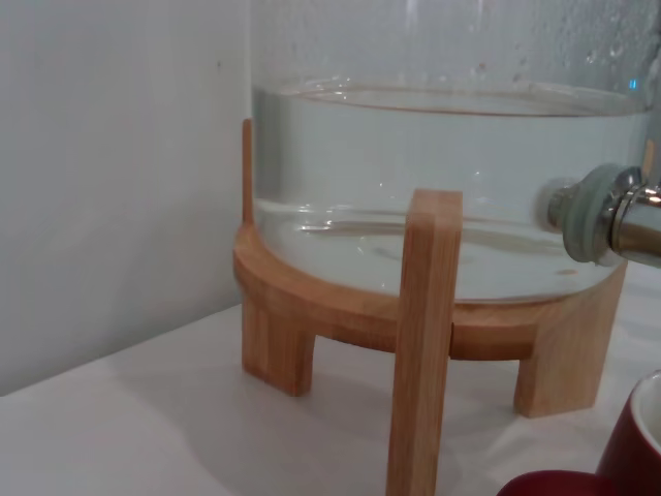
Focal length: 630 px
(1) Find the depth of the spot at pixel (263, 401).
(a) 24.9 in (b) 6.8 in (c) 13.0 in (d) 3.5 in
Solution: c
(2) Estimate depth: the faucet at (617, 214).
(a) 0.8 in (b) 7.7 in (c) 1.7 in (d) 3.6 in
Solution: b
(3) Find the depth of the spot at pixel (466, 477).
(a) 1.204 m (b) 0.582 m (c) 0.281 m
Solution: c
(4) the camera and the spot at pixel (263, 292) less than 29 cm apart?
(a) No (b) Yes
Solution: b
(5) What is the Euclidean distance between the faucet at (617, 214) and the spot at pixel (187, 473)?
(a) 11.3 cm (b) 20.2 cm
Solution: b
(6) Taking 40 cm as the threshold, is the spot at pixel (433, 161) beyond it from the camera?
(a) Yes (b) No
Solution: b
